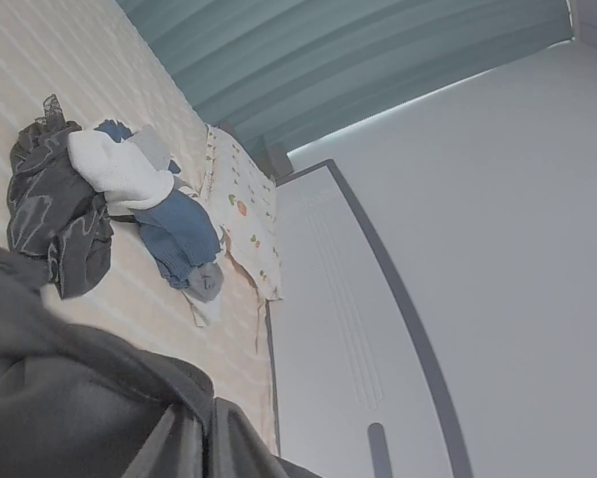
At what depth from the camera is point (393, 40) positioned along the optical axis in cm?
145.2

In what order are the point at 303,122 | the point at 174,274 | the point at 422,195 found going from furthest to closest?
the point at 303,122 → the point at 422,195 → the point at 174,274

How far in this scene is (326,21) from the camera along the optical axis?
132.8 centimetres

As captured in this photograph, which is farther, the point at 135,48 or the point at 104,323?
the point at 135,48

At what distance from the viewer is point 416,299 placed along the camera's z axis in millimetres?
856

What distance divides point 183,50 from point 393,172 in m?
1.147

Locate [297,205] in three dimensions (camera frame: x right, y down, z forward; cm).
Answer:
(-0.2, -14.5, 132.0)

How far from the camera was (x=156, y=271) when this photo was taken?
1.630 feet

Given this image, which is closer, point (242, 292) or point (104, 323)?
point (104, 323)

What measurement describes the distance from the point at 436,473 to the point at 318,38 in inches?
67.59

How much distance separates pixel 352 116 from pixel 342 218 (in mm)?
828

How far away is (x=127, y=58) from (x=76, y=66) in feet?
1.036

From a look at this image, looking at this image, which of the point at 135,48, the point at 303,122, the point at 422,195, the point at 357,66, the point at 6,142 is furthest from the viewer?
the point at 303,122

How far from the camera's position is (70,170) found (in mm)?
308

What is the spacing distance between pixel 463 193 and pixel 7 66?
1.308 m

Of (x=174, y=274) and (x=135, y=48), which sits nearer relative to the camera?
(x=174, y=274)

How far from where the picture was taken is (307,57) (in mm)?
1439

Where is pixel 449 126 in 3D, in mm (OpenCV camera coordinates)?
(740, -524, 1377)

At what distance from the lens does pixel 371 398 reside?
69.4 centimetres

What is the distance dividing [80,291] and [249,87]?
1.482 m

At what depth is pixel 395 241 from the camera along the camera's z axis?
3.368ft

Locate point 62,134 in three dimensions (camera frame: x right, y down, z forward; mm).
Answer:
(-295, -144, 292)

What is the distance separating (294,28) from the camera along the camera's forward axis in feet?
4.343
